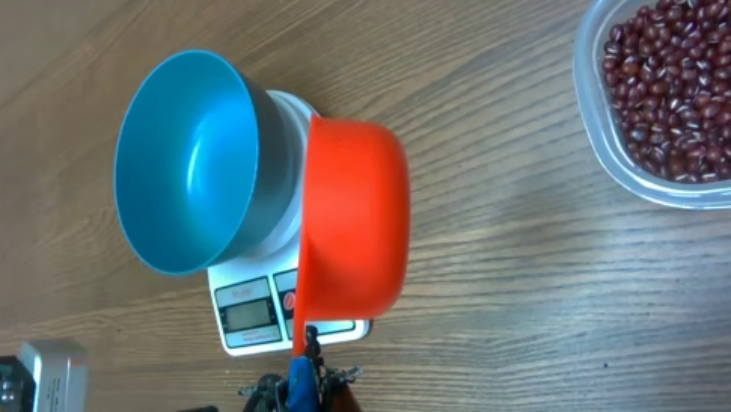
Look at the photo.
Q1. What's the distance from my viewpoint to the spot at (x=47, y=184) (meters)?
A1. 0.659m

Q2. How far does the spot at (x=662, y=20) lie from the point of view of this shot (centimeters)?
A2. 25.3cm

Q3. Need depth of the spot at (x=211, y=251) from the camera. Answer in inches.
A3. 15.4in

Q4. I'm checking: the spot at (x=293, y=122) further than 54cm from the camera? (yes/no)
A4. no

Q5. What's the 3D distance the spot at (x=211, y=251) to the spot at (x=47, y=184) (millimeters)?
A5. 430mm

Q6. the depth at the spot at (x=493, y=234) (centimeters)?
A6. 33.2cm

